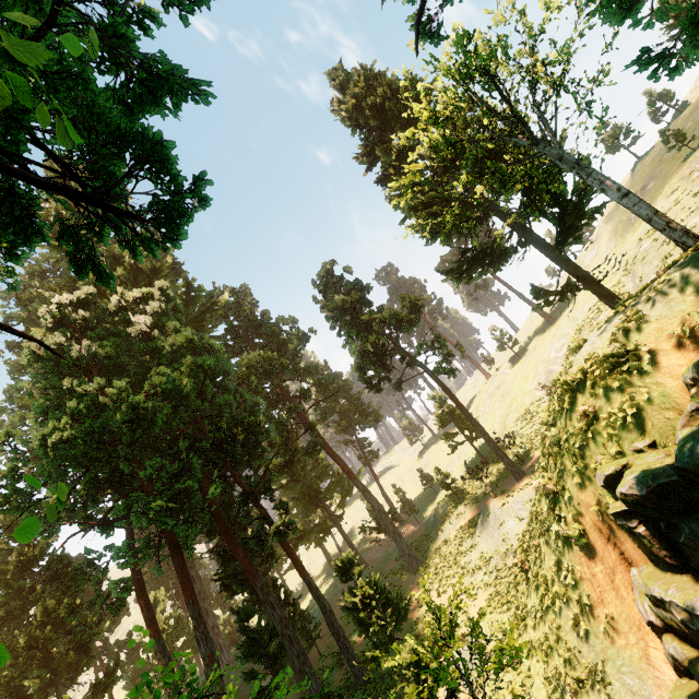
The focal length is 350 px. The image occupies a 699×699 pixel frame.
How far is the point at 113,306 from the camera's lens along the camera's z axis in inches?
984

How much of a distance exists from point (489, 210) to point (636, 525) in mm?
20917

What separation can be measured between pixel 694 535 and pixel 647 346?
4.39m

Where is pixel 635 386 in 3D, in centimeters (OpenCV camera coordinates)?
(732, 94, 895)

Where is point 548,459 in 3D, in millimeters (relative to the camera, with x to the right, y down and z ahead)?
(7013, 3862, 12297)

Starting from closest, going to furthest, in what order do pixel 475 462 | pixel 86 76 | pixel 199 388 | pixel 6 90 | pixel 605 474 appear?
pixel 6 90
pixel 605 474
pixel 86 76
pixel 199 388
pixel 475 462

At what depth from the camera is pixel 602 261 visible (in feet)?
139

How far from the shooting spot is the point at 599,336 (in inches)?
412

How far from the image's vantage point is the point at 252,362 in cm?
3161

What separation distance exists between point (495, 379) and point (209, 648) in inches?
1784

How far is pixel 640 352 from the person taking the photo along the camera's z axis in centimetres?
903

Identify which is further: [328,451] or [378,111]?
[328,451]

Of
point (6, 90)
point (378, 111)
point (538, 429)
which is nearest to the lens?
point (6, 90)

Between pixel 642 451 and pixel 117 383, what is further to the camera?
pixel 117 383

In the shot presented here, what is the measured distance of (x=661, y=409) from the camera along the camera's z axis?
831 cm

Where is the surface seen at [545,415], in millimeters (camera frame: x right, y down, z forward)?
(7007, 2362, 12492)

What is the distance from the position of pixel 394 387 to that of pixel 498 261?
13208 millimetres

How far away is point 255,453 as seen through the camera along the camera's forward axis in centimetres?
2311

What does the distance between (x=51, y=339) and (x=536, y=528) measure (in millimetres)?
27284

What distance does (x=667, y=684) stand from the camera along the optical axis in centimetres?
802

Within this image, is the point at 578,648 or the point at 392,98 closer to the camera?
the point at 578,648

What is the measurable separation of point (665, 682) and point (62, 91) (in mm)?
20201

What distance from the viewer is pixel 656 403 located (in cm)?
841
